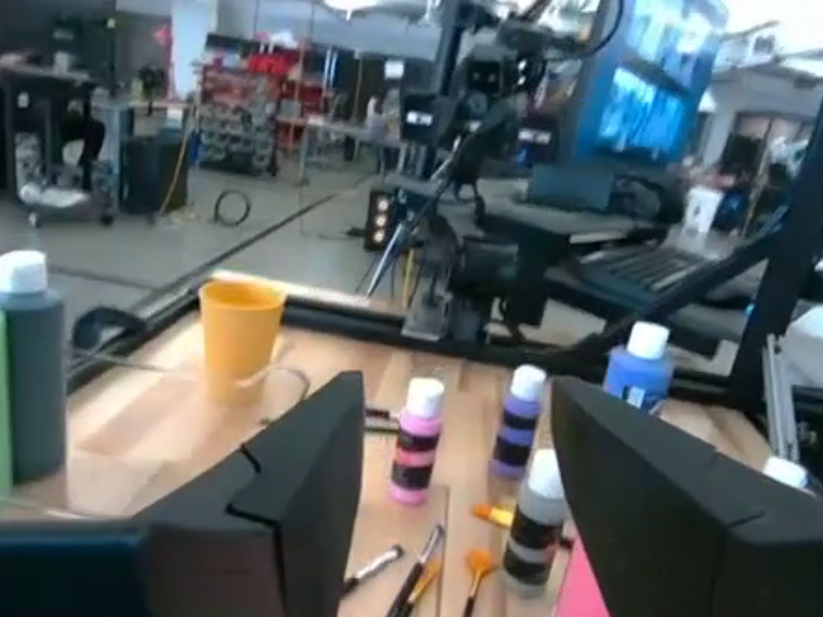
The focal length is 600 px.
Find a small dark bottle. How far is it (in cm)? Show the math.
Pixel: (30, 305)
Opposite edges: (17, 251), (51, 473)
Apparent size = sqrt((51 - 17)^2 + (473 - 251)^2) = 225 px
Real size ≈ 15.0 cm
Distance = focal length * real size / apparent size = 600 * 15.0 / 225 = 40.0 cm
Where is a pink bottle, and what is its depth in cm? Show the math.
Pixel: (418, 439)
Opposite edges: (408, 502), (427, 377)
Apparent size = sqrt((427 - 408)^2 + (502 - 377)^2) = 126 px
Real size ≈ 10.1 cm
Distance = focal length * real size / apparent size = 600 * 10.1 / 126 = 48.1 cm
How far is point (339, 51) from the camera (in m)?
4.04
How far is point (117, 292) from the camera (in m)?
2.30
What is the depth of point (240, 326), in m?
0.56
